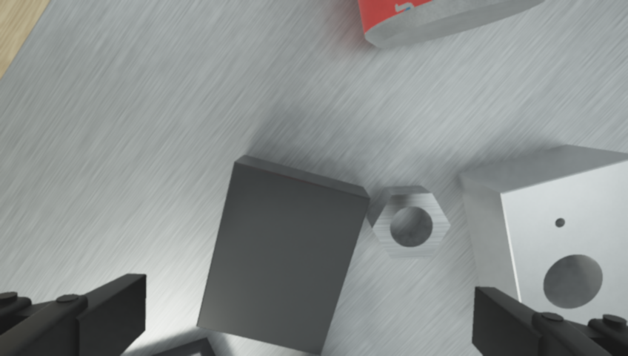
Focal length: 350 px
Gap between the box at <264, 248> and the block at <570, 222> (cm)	4.8
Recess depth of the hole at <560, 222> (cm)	0.4
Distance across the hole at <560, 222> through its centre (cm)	0.4
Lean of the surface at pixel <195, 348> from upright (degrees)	1
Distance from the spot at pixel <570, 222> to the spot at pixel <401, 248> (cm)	6.8
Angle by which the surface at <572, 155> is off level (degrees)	90
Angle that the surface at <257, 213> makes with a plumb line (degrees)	90
